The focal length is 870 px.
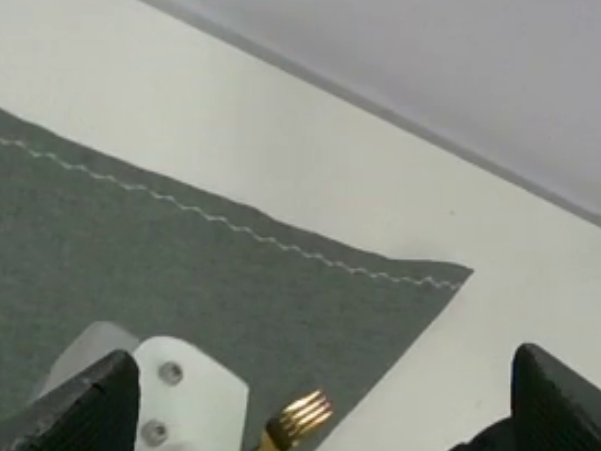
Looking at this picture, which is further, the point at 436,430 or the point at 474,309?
the point at 474,309

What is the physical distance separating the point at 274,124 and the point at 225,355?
23.1cm

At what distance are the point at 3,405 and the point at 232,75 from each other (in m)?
0.359

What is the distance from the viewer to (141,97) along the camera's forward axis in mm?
668

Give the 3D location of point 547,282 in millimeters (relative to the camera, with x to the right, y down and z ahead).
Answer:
(254, 59, 882)

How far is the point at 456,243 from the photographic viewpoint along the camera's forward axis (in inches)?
32.30

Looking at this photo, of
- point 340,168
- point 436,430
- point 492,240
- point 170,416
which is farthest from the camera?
point 492,240

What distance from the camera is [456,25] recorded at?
0.784 m

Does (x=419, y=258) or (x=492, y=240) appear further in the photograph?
(x=492, y=240)

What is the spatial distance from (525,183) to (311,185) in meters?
0.318

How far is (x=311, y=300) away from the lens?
67.1 centimetres

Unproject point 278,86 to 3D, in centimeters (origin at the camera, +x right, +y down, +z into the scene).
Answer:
(-1.9, -12.2, 77.1)

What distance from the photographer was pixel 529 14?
770 mm

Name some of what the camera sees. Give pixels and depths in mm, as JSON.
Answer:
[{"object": "fork", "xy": [300, 416], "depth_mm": 600}]

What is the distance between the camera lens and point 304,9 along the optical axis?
769mm

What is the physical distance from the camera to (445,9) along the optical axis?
2.520 ft

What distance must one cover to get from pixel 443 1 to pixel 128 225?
13.74 inches

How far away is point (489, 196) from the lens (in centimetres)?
89.2
